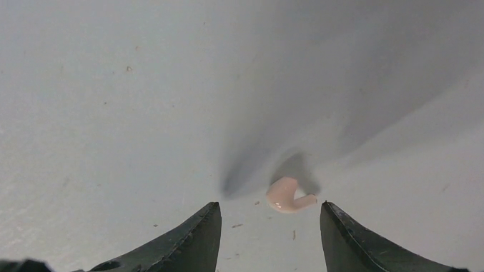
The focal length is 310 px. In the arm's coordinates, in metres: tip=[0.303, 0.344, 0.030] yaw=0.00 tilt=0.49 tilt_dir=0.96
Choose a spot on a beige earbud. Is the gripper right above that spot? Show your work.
Beige earbud: pixel (284, 203)
Where the gripper would land: (262, 192)
Gap right in the image ≈ 0.012 m
Gap up in the image ≈ -0.008 m
Image right, in the arm's axes = (cos(yaw), sin(yaw)) = (cos(0.00), sin(0.00)) = (1.000, 0.000)
Image up, in the arm's axes = (-sin(yaw), cos(yaw)) = (0.000, 1.000)
Move = gap right × image right + gap up × image up = 0.012 × (1.000, 0.000) + (-0.008) × (0.000, 1.000) = (0.012, -0.008) m
Target = tip + move = (0.303, 0.344) + (0.012, -0.008) = (0.315, 0.336) m
Distance to move = √(0.012² + (-0.008)²) = 0.014 m
Lined up (within 0.02 m)? 0.014 < 0.02, so yes
